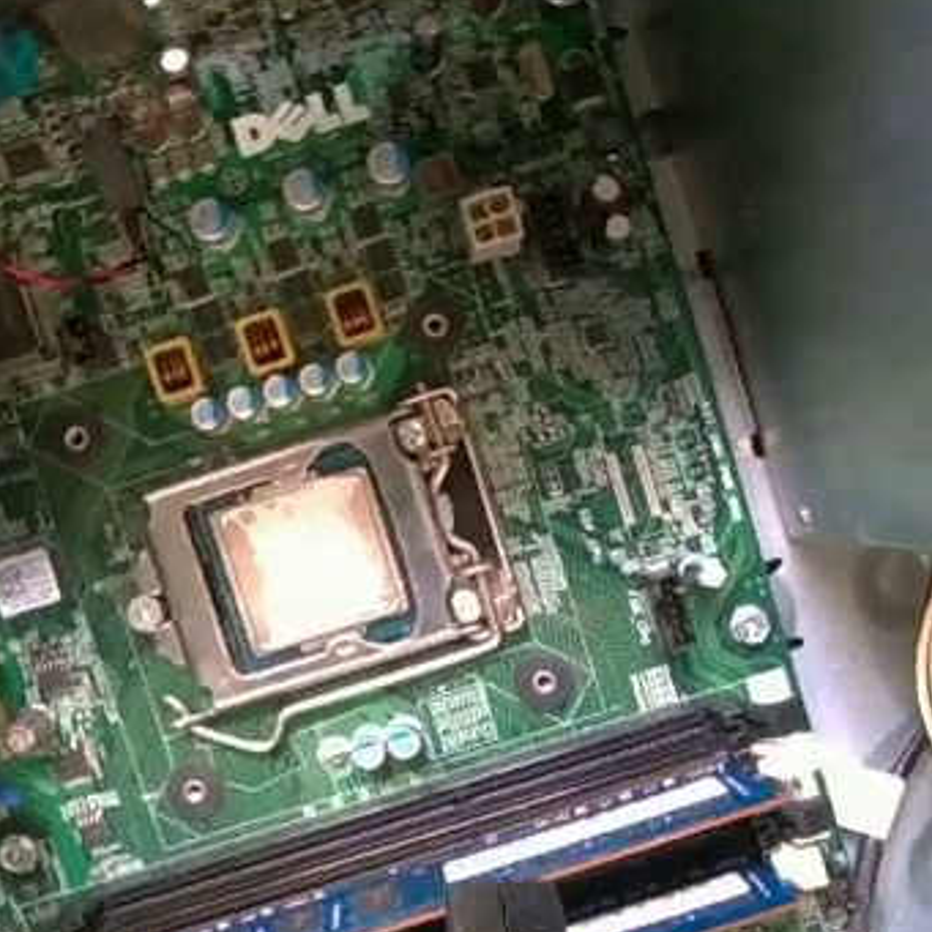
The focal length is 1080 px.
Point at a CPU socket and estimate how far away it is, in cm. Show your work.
Location: (329, 569)
Edge pixels: (153, 641), (494, 516)
Size in pixels = √((494 − 153)² + (641 − 516)²) = 363 px
True size ≈ 7.3 cm
Distance = focal length × true size / size in pixels = 1080 × 7.3 / 363 = 21.7 cm
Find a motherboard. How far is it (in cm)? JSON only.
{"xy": [170, 414], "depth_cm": 21.5}
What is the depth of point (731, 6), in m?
0.176
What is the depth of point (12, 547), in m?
0.217
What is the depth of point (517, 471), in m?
0.218
